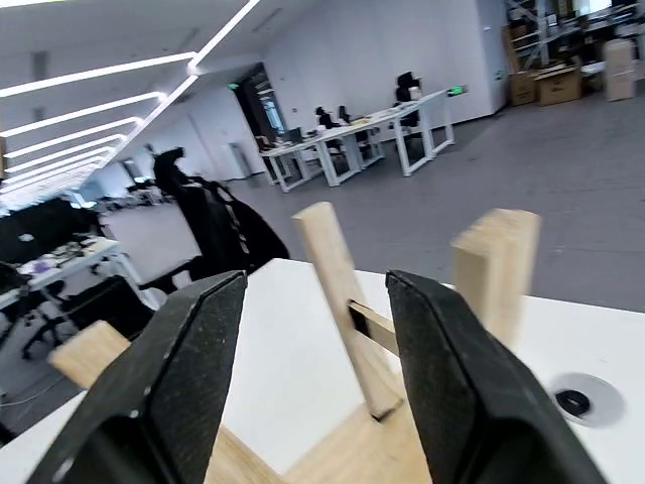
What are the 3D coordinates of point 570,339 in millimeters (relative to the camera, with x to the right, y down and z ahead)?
(283, 88, 344)

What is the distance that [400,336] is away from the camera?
8.9 centimetres

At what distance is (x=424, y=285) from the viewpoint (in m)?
0.078

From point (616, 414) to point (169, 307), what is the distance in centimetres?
37.6

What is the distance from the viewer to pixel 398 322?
92mm

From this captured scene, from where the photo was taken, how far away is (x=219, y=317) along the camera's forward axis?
3.02 inches

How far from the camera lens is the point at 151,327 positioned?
0.063 metres

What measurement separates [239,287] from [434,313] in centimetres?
5.7

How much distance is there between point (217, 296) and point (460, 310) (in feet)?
0.188

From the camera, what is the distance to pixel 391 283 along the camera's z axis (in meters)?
0.098

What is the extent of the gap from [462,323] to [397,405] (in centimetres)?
30.2

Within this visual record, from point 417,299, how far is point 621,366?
366mm

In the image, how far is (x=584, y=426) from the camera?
0.268 metres

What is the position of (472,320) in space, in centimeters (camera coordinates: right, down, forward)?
(3.2, 1.3, 6.5)

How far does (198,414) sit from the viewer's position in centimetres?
6.4

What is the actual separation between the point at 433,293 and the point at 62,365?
22.1 centimetres

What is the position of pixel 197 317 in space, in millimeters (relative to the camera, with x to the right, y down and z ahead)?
(-26, 12, 66)

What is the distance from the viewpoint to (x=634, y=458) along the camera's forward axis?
233 mm
